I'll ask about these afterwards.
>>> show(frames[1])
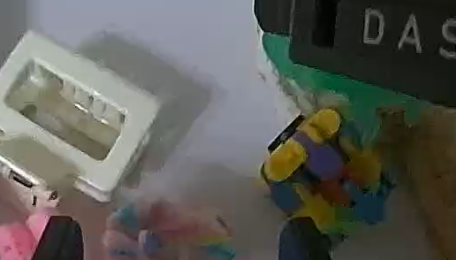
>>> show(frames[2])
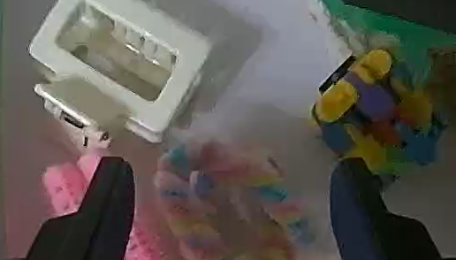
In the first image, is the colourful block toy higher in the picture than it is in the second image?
no
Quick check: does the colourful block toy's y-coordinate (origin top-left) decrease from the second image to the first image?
no
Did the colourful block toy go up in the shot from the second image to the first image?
no
